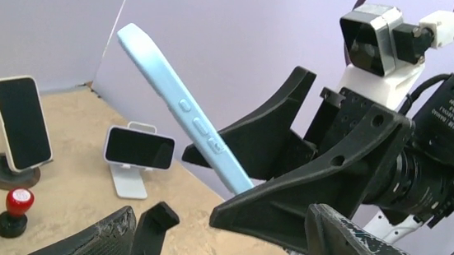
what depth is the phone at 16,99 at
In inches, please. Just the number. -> 21.8
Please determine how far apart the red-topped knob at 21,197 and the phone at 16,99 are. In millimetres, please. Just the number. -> 159
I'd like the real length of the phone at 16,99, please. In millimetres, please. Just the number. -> 149
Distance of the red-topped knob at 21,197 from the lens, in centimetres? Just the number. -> 50.9
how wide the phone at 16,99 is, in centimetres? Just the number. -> 6.7
